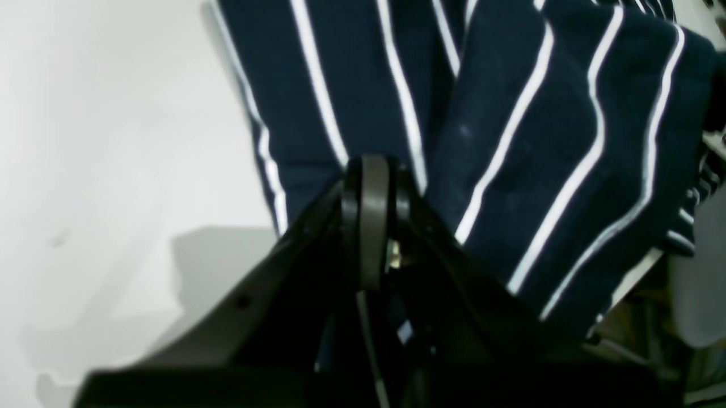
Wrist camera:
* **the spot at pixel 220,332 observed depth (cm):** 5.5
* **the spot at pixel 236,333 depth estimate (cm):** 5.5
* **spatial distance the spot at pixel 236,333 to the spot at pixel 220,332 (cm):** 0.3
